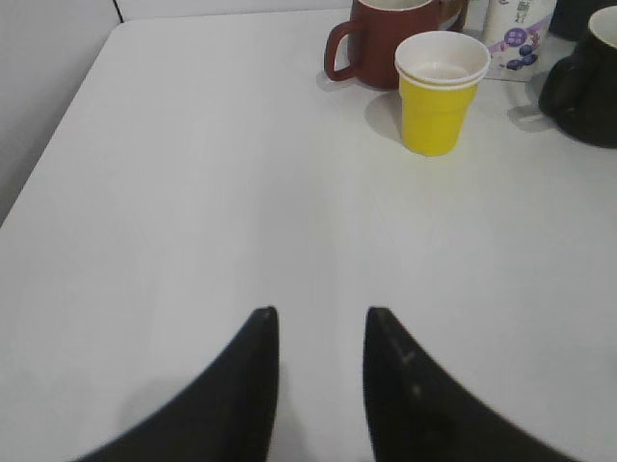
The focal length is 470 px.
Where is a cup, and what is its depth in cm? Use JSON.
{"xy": [442, 64], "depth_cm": 40.4}
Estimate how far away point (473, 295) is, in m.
0.32
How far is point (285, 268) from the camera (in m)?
0.34
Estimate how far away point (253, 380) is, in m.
0.09
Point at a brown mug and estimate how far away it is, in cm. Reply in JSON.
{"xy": [380, 24], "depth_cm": 43.4}
